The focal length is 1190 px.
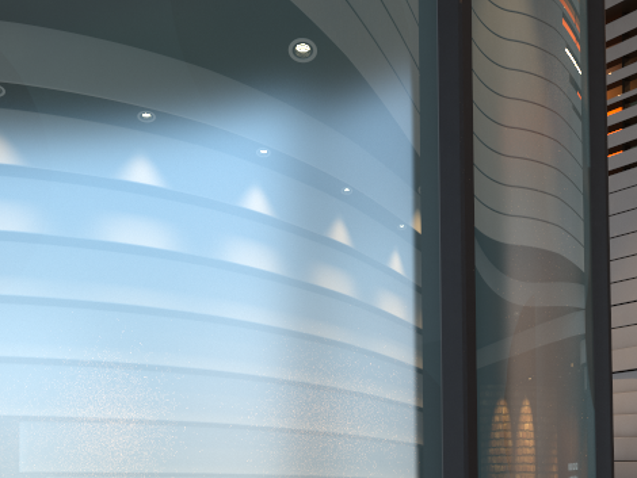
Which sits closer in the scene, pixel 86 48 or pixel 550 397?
pixel 86 48

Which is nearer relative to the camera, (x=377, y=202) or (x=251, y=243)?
(x=251, y=243)

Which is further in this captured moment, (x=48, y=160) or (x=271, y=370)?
(x=271, y=370)

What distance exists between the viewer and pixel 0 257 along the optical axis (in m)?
0.84

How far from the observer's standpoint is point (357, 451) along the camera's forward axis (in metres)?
1.02

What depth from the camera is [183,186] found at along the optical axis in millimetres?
942

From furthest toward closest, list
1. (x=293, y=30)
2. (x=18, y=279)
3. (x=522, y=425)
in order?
(x=522, y=425) → (x=293, y=30) → (x=18, y=279)

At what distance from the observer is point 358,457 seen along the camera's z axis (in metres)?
1.03

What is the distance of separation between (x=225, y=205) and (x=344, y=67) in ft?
0.66

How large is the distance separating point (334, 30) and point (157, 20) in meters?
0.19

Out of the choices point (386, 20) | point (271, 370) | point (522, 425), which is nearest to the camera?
point (271, 370)

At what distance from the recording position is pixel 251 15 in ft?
3.34

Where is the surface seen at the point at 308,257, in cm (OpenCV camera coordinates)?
(-1, 2, 102)

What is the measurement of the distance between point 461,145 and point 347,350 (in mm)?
259

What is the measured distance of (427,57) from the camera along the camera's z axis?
47.0 inches

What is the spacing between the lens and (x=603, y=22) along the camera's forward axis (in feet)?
5.90

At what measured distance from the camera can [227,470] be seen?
92 cm

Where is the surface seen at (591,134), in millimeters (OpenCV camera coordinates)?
(399, -151, 1766)

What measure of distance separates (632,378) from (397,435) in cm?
830

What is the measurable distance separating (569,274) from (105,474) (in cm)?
81

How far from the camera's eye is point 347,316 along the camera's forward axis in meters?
1.04

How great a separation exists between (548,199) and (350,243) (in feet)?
1.46

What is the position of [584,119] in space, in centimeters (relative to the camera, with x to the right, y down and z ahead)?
(37, -17, 169)
